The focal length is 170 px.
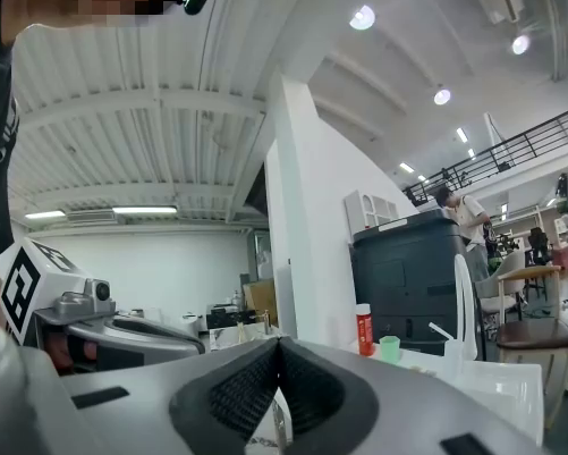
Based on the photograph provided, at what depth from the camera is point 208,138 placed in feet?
6.33

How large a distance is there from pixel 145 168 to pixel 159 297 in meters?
2.72

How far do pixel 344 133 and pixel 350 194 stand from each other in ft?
11.95

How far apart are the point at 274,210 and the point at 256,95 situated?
118.8 cm

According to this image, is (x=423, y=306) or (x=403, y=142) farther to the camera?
(x=403, y=142)

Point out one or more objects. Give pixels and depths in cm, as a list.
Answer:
- cup (388, 348): 43.7 cm

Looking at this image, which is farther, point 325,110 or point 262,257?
point 325,110

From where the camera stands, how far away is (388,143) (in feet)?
17.52

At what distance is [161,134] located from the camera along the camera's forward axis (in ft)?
5.11

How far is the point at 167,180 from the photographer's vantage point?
2.52 metres

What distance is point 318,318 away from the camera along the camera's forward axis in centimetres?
65.6

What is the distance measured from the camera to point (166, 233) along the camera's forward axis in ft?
11.73

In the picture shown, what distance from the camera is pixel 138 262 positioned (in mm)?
3139

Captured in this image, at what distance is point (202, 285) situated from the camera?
3.50m

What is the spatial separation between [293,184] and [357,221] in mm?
1500

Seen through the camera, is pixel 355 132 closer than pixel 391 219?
No

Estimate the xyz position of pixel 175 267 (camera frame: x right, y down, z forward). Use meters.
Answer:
(-2.475, 0.842, 3.414)

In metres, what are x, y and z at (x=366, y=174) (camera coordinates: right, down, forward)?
(1.394, -0.931, 2.744)
